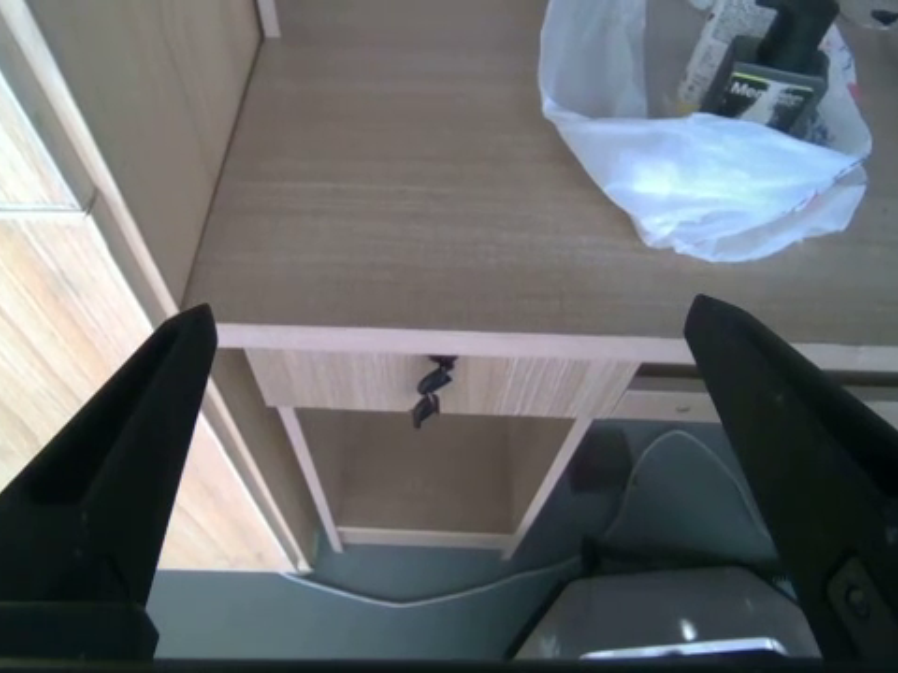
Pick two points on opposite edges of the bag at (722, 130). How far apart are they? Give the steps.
Real size ≈ 19.7 cm
Edges: (560, 130), (867, 130)
Apparent size = 867 − 560 = 307 px
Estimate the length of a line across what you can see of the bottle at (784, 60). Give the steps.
Real size ≈ 6.0 cm
Edges: (730, 45), (827, 72)
Apparent size = √((827 − 730)² + (72 − 45)²) = 101 px
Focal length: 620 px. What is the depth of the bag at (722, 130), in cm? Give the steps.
Distance from the camera = focal length × real size / apparent size = 620 × 19.7 / 307 = 39.8 cm
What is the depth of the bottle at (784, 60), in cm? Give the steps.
Distance from the camera = focal length × real size / apparent size = 620 × 6.0 / 101 = 36.8 cm
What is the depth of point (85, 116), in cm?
27.1
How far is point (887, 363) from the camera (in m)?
0.395
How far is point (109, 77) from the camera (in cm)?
29.3
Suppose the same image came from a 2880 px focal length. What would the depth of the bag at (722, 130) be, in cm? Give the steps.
Distance from the camera = focal length × real size / apparent size = 2880 × 19.7 / 307 = 184.8 cm
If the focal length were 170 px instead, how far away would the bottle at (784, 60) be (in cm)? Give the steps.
Distance from the camera = focal length × real size / apparent size = 170 × 6.0 / 101 = 10.1 cm
